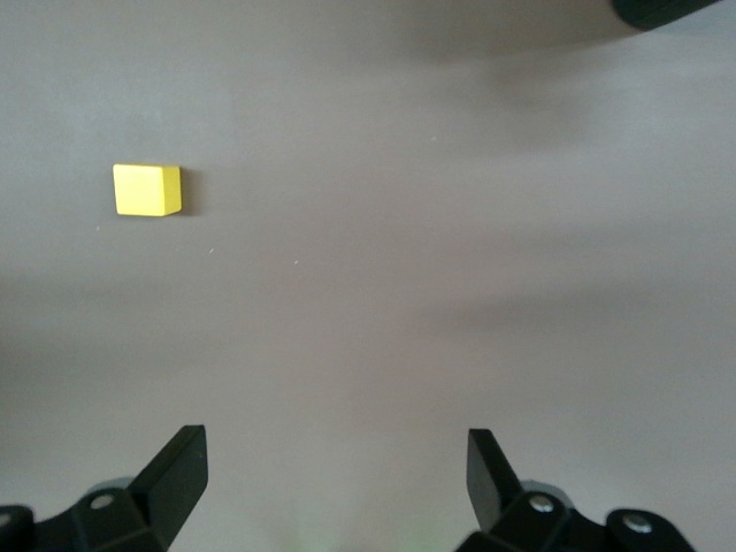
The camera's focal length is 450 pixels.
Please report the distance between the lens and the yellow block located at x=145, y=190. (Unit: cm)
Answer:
Around 45 centimeters
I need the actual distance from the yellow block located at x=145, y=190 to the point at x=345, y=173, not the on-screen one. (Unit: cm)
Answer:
Around 21 centimeters
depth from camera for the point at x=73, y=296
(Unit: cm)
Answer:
Around 53 centimeters
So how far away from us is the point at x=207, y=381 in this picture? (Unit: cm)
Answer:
Around 56 centimeters
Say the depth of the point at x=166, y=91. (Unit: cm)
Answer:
Around 47 centimeters
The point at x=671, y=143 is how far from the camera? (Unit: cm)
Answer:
Around 50 centimeters
